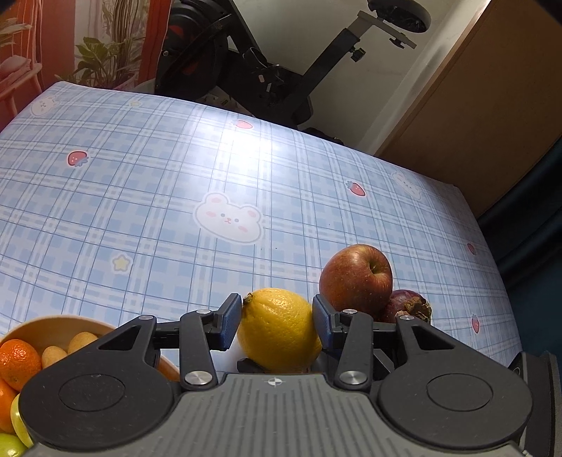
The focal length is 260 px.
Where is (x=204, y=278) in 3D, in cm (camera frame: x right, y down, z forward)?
(-5.7, 3.2, 20.7)

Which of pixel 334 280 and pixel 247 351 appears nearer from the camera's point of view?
pixel 247 351

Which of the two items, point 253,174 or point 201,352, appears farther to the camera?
point 253,174

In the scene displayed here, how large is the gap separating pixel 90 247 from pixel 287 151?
10.30 inches

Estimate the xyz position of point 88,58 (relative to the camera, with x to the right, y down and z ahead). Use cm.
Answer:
(-55.2, -53.6, 48.8)

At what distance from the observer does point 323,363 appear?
0.192 m

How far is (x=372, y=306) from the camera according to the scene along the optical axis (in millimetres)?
190

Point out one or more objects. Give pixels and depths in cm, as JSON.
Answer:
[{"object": "yellow lemon", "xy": [279, 329], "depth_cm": 13.8}, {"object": "tablecloth", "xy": [176, 197], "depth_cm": 23.8}, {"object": "apple", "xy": [357, 278], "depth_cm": 18.9}]

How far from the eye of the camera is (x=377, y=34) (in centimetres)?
75.1

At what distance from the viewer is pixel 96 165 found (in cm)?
22.4

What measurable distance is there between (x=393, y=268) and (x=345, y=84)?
989 millimetres

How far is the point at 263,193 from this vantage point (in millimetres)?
279

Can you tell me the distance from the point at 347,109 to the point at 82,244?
1.152m

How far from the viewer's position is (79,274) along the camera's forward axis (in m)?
0.167

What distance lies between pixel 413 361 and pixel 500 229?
0.682 meters

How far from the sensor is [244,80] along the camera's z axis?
0.856 metres

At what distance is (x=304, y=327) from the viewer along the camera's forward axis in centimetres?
14.0

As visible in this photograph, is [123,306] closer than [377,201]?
Yes
